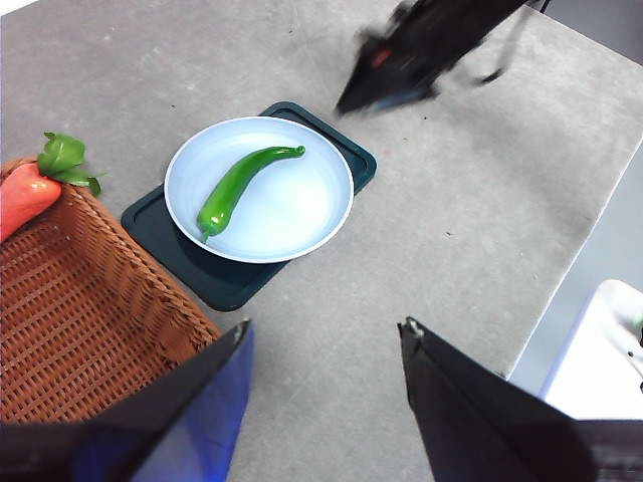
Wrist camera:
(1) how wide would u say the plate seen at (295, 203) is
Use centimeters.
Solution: roughly 20.2 cm
